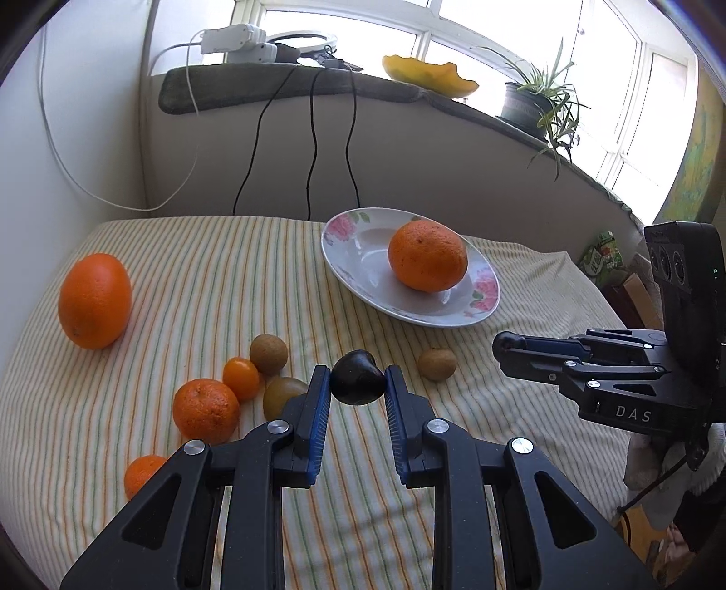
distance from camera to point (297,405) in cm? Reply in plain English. Close to 9.4 cm.
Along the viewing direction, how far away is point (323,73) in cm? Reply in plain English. About 31.0 cm from the camera.
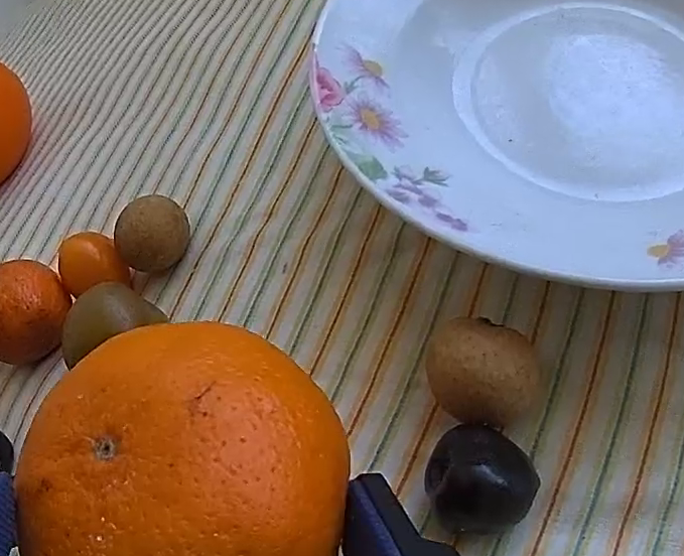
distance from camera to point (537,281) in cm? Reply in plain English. Close to 16.2 cm.
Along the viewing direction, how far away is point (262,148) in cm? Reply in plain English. About 22.0 cm from the camera.
